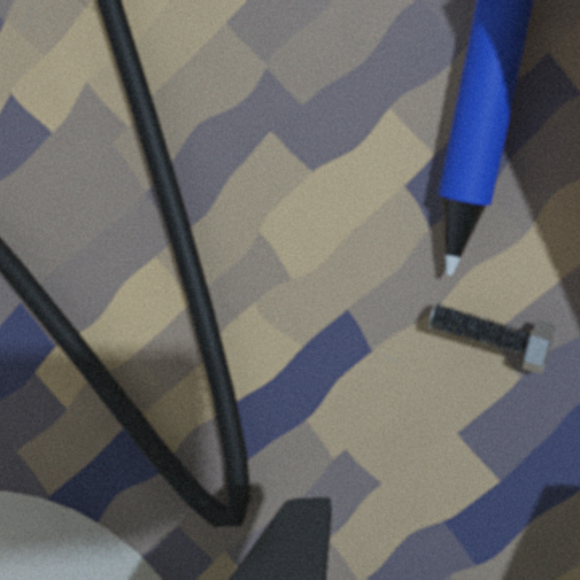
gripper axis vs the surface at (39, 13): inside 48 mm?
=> no
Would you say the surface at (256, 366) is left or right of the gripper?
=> left
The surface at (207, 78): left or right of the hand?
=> left
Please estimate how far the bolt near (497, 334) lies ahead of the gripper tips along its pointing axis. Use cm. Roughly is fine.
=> 4
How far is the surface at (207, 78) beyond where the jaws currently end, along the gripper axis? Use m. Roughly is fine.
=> 0.07
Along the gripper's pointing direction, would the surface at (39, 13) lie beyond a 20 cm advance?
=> no
